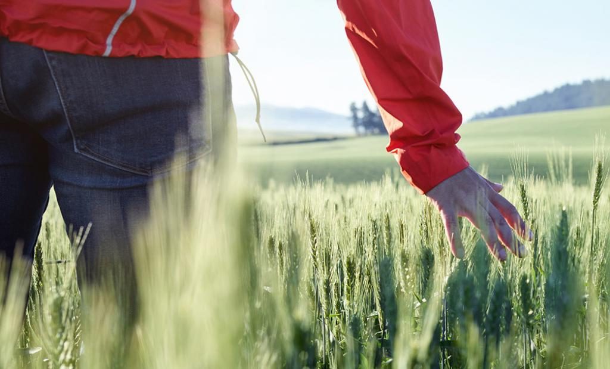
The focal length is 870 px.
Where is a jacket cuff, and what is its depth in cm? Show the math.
Location: (430, 165)
Endpoints: (400, 167), (467, 161)
Size in pixels = √((467 - 400)² + (167 - 161)²) = 67 px
True size ≈ 8.2 cm
Depth = focal length × true size / size in pixels = 870 × 8.2 / 67 = 106.5 cm
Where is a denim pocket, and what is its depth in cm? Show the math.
Location: (133, 109)
Endpoints: (56, 84), (211, 133)
Size in pixels = √((211 - 56)² + (133 - 84)²) = 163 px
True size ≈ 18.0 cm
Depth = focal length × true size / size in pixels = 870 × 18.0 / 163 = 96.1 cm
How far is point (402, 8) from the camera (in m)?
1.093
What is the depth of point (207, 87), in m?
1.017
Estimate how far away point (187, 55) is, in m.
1.003
